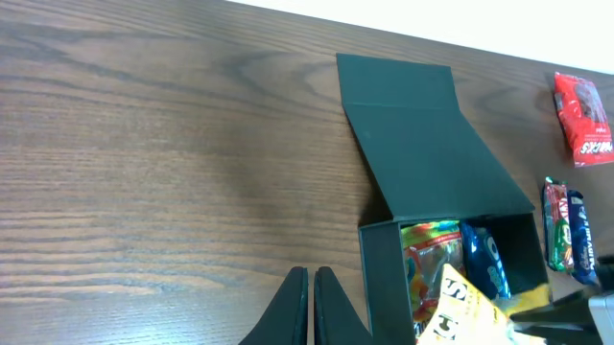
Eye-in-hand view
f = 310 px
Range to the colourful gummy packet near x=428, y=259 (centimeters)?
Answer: 36.9cm from the camera.
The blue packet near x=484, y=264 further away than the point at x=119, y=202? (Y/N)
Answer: Y
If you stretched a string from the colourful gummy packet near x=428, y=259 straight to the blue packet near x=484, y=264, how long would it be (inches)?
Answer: Roughly 3.1in.
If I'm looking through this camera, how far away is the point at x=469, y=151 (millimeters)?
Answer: Around 415mm.
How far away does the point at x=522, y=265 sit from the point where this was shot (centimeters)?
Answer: Looks like 37.6cm.
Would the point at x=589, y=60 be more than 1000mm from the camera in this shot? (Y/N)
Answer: N
